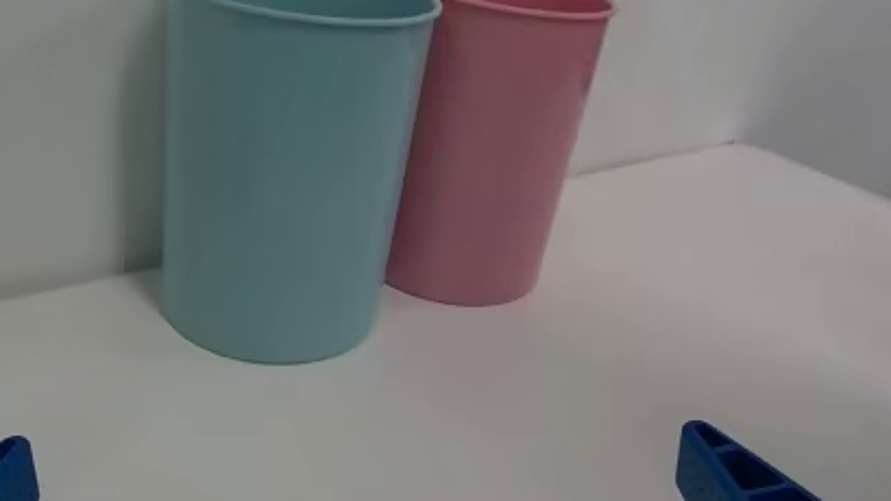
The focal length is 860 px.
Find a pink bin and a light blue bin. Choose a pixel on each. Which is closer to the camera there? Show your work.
Pink bin: at (508, 81), depth ≈ 56.6 cm
Light blue bin: at (290, 125), depth ≈ 47.9 cm
Compare the depths: 47.9 < 56.6
Answer: light blue bin
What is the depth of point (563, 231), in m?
0.789
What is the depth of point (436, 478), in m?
0.461
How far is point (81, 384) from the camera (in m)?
0.503
